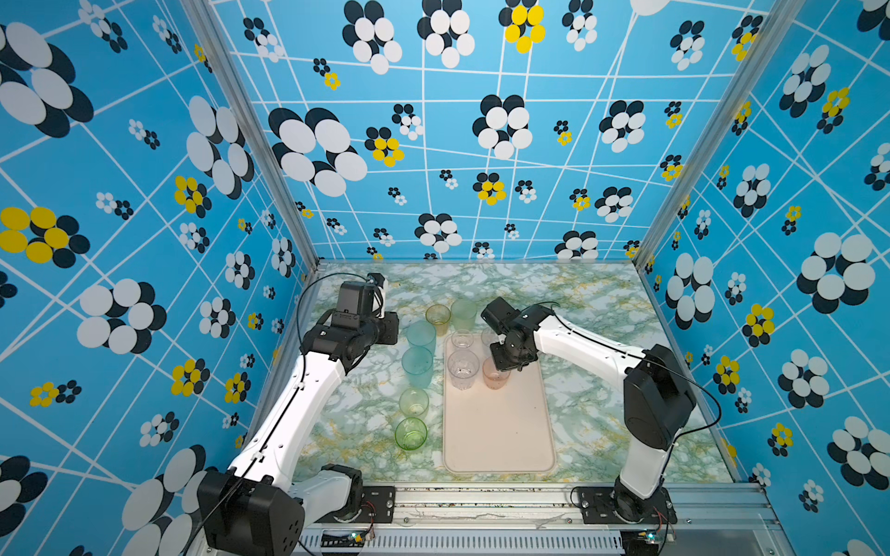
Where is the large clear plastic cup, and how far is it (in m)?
(462, 367), 0.950 m
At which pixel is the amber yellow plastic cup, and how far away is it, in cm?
(439, 315), 103.4 cm
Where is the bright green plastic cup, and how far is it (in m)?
(410, 433), 0.853 m
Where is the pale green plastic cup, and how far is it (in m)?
(413, 402), 0.897 m
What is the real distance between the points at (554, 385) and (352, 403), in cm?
54.9
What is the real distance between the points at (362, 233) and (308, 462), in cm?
71.3
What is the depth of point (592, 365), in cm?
54.8
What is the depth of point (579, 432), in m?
0.860
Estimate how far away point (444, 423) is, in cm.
85.6
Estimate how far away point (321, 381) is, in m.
0.486
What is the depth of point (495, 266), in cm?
122.3
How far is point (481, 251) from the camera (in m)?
1.249
